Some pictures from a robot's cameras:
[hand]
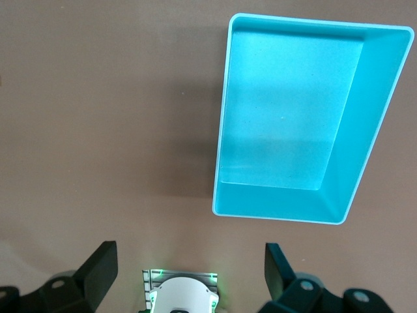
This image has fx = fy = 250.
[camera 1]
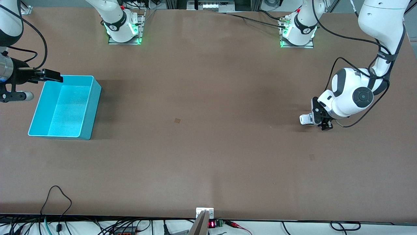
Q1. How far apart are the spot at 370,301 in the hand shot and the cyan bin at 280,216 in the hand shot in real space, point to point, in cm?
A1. The estimated distance from the cyan bin at 280,216 in the hand shot to the spot at 370,301 in the hand shot is 37.5 centimetres.

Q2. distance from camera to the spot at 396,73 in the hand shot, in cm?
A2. Seen from the camera, the spot at 396,73 in the hand shot lies at a depth of 34.2 centimetres.

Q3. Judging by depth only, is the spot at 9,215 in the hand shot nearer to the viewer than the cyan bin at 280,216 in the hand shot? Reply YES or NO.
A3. NO.

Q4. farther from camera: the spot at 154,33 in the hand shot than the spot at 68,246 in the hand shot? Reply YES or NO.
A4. NO.

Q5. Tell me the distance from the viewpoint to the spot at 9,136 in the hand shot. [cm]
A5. The range from the camera to the spot at 9,136 in the hand shot is 50.9 centimetres.

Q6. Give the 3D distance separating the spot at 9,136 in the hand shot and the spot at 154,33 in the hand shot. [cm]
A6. The vector from the spot at 9,136 in the hand shot to the spot at 154,33 in the hand shot has a length of 36.8 centimetres.

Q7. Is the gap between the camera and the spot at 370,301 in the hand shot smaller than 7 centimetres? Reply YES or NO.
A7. NO.

